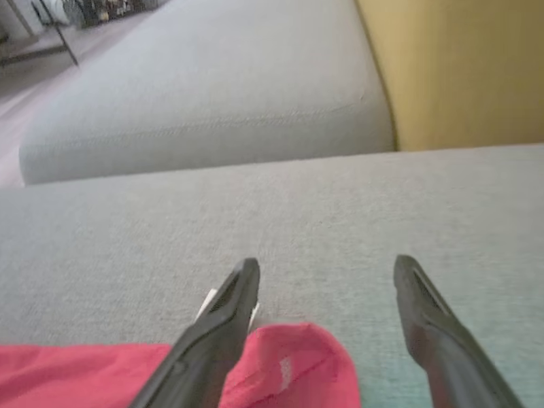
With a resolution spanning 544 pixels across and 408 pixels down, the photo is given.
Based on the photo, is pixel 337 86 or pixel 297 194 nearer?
pixel 297 194

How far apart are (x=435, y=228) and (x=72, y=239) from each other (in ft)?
0.822

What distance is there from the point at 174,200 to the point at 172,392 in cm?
22.4

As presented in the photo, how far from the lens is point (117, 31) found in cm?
261.8

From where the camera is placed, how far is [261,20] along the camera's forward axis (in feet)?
2.190

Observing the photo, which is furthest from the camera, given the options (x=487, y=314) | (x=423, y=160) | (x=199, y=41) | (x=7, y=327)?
(x=199, y=41)

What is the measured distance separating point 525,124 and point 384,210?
26.8 cm

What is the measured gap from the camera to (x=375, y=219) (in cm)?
21.1

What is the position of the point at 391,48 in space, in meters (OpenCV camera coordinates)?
(0.165, -0.214, 0.465)

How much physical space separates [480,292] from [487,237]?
42 mm

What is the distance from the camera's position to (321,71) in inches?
19.54

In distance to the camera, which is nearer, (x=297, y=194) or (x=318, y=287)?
(x=318, y=287)

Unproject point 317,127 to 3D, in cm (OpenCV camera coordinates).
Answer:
(6.0, -9.9, 44.7)

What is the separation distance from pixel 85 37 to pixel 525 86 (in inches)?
116.80

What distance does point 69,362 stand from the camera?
0.530ft

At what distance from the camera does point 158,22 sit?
80.5 cm

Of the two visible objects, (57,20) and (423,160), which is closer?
(423,160)

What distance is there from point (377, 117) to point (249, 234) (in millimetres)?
318

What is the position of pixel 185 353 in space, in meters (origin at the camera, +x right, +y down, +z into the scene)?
(-0.019, 0.033, 0.073)

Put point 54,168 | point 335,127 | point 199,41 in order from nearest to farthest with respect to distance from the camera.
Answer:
point 335,127 < point 54,168 < point 199,41

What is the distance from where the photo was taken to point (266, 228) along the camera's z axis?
0.731ft

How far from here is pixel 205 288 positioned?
19.0cm

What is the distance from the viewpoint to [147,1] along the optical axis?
293.9 cm
